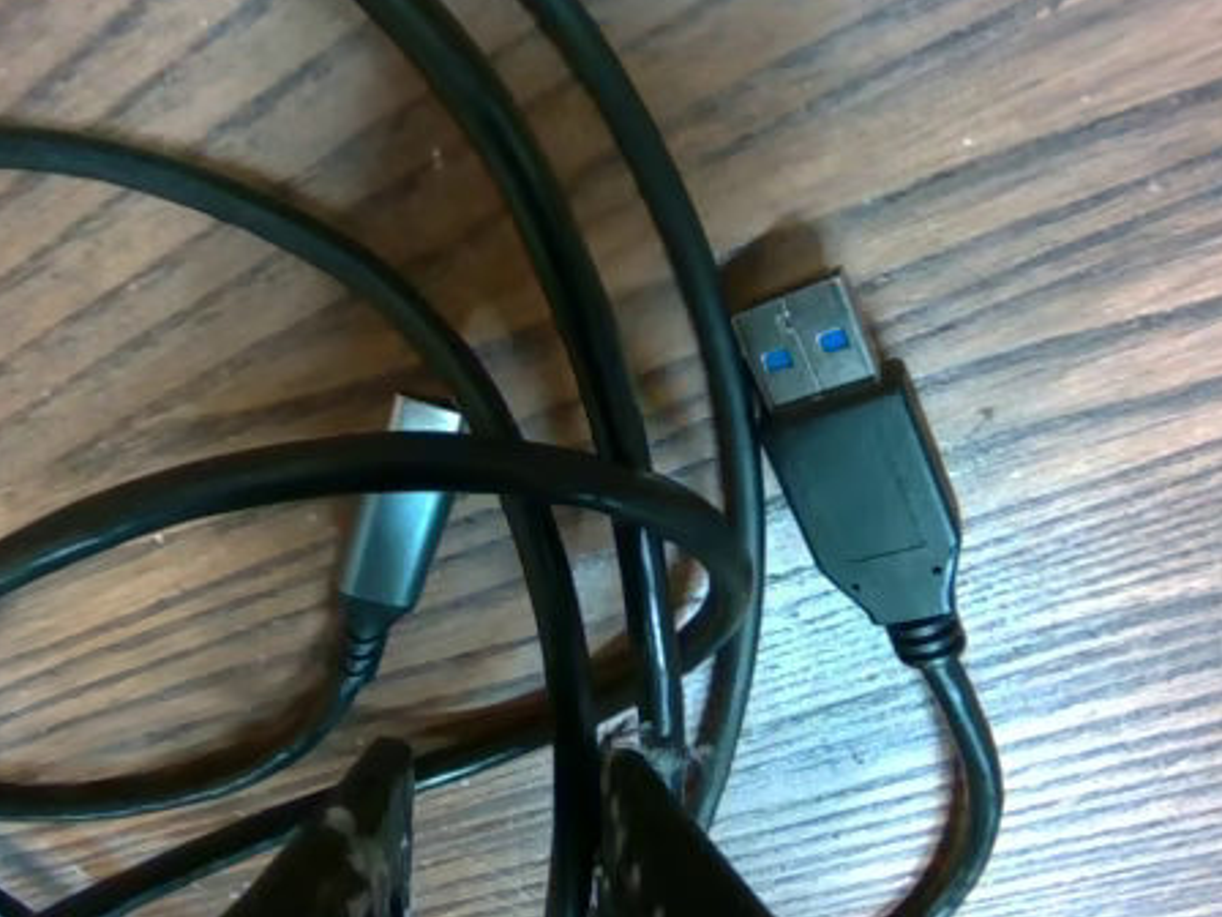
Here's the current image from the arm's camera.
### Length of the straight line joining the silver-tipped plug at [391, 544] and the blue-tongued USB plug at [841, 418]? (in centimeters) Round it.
Just about 5 cm.

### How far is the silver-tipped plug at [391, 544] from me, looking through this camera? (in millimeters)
Around 107 mm.

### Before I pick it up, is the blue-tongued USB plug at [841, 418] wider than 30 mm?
no

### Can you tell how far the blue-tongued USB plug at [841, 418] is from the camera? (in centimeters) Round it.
I'd estimate 10 cm.

